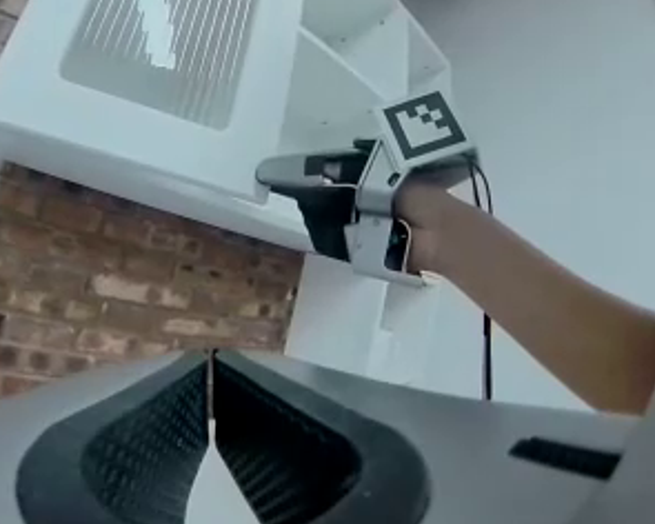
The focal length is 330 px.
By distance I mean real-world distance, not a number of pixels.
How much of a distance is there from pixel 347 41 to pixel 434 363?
1.029 m

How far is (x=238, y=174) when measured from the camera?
332 millimetres

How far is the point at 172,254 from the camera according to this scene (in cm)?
66.5

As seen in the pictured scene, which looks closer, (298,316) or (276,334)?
(298,316)

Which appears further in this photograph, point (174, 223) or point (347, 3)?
point (347, 3)

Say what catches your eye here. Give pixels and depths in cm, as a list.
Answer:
- cabinet door (165, 49): 29.1 cm

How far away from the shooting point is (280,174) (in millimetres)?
316

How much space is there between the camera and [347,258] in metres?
0.346

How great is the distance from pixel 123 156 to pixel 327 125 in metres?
0.638

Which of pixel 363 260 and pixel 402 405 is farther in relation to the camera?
pixel 363 260

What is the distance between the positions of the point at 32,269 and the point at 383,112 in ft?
1.986

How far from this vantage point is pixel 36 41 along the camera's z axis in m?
0.185

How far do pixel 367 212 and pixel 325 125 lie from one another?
2.033ft

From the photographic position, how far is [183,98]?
12.24 inches

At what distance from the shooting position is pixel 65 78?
218mm

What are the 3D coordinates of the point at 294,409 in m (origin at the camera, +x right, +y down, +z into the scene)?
(-0.006, 0.033, 0.076)

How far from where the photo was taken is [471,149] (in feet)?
0.863

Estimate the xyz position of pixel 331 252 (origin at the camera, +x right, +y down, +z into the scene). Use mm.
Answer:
(5, -10, 350)
